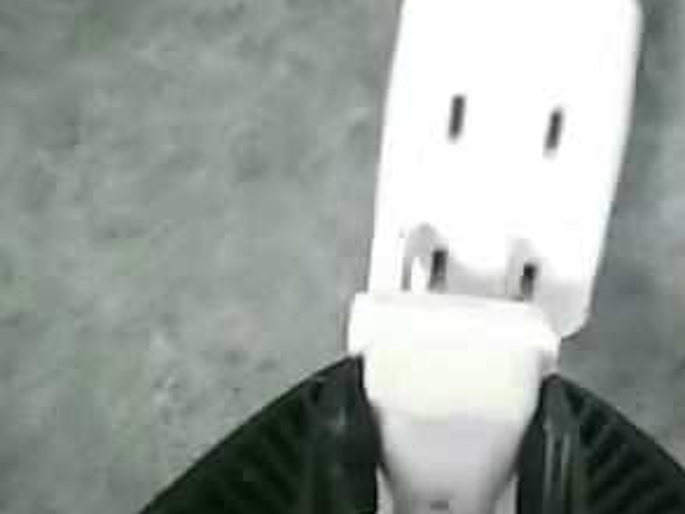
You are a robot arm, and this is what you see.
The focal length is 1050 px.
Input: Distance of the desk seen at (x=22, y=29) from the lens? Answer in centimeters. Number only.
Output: 15.4
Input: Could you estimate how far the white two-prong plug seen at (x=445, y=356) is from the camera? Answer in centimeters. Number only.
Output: 12.3
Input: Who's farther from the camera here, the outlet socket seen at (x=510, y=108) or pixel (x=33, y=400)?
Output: pixel (x=33, y=400)
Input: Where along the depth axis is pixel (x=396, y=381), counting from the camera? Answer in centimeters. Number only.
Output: 12.4
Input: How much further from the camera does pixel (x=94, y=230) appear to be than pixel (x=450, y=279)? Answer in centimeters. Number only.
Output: 3.3
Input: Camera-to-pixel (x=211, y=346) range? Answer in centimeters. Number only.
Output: 17.5
